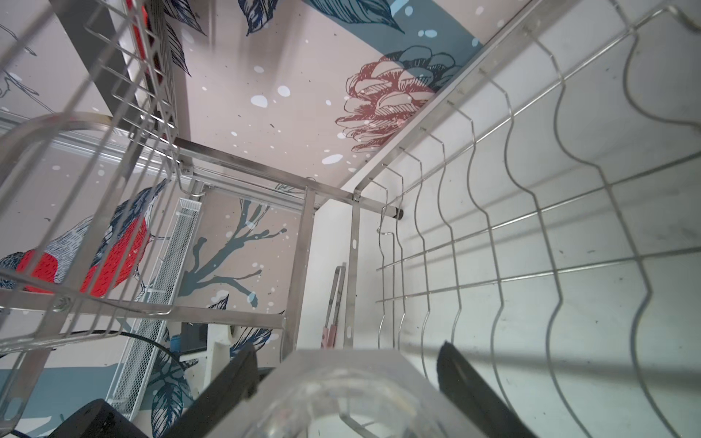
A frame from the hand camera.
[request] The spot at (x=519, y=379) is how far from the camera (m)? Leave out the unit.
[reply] 0.186
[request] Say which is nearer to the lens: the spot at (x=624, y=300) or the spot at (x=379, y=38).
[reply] spot at (x=624, y=300)
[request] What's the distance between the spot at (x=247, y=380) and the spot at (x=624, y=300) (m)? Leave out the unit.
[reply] 0.210
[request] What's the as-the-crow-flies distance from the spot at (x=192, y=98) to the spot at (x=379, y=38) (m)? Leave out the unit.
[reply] 0.381
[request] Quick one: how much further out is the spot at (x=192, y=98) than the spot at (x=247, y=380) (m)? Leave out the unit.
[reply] 0.406
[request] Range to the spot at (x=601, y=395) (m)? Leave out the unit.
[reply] 0.148
